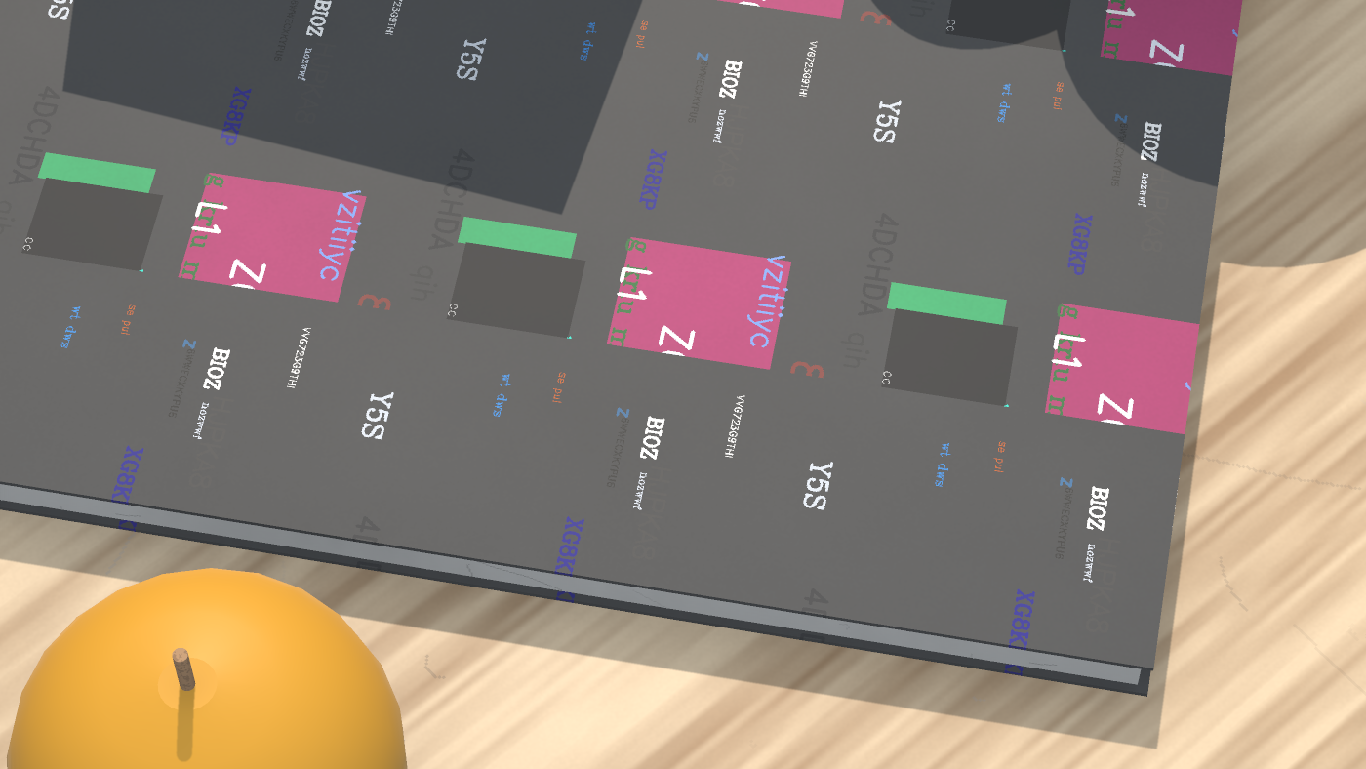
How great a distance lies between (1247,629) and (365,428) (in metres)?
0.162

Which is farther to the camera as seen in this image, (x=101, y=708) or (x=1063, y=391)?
(x=1063, y=391)

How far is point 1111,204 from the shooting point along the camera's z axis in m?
0.698

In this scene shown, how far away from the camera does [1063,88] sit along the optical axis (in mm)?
712

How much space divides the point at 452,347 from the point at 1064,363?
112 mm

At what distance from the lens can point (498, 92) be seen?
0.712m

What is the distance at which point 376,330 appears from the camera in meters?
0.684

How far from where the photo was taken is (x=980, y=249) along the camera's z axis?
0.693 m

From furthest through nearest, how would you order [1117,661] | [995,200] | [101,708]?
1. [995,200]
2. [1117,661]
3. [101,708]

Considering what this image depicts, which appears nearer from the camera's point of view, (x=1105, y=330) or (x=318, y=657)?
(x=318, y=657)

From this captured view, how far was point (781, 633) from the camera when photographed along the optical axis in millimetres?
663

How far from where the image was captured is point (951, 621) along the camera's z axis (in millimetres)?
653

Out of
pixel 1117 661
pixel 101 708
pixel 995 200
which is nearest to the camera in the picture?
pixel 101 708

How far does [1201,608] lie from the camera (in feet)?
2.187

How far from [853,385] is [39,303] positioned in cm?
15.0

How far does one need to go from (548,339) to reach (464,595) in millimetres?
51

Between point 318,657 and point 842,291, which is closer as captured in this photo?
point 318,657

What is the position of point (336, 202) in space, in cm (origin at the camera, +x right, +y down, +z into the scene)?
(-6.5, -3.4, 69.9)

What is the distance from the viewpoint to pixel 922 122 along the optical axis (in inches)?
27.87

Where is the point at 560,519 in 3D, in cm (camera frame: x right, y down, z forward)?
(-2.2, 2.4, 66.3)

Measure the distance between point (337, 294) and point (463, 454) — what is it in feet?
0.138

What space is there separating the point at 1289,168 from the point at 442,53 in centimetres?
16.4

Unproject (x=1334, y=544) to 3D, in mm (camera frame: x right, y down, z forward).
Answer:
(117, 29, 673)
